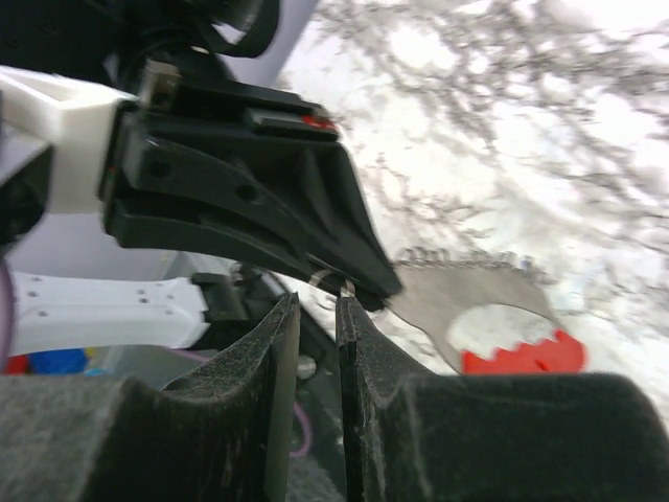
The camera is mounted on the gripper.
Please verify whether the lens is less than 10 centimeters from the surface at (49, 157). no
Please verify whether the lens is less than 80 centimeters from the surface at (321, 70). yes
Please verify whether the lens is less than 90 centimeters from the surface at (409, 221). yes
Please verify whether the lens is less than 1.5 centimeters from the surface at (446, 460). no
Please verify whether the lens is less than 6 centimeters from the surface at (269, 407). no
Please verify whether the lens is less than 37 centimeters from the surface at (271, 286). no
